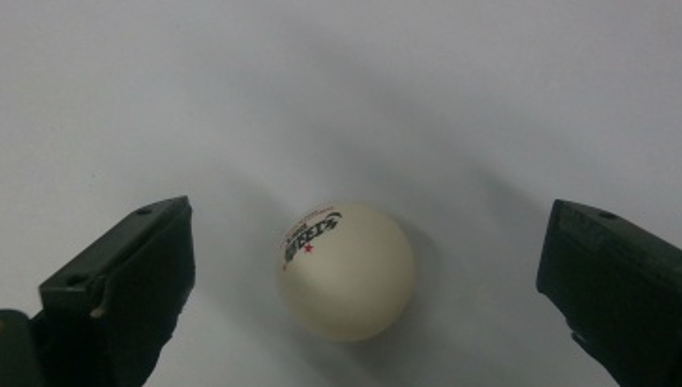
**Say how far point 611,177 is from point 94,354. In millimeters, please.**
About 168 millimeters apart.

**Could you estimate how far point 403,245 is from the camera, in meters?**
Looks like 0.111 meters.

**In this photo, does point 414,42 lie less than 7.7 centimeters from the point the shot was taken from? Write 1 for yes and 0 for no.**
0

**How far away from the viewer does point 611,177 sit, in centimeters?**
I'd say 15.3 centimeters.

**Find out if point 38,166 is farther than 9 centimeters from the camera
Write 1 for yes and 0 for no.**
1

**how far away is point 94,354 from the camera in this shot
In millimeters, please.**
Estimated at 60 millimeters.

